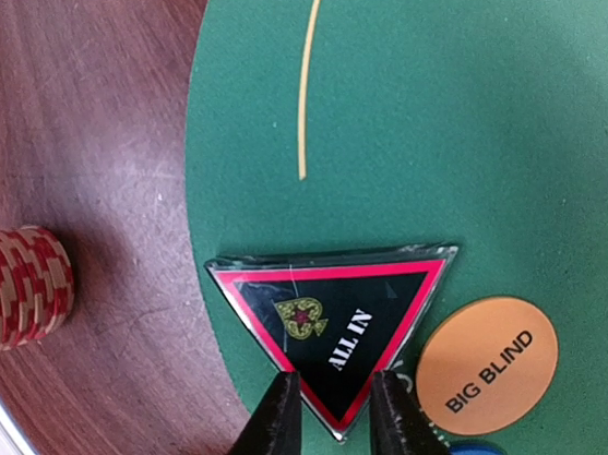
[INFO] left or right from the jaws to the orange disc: right
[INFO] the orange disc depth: 0.10 m
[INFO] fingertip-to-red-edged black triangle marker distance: 0.02 m
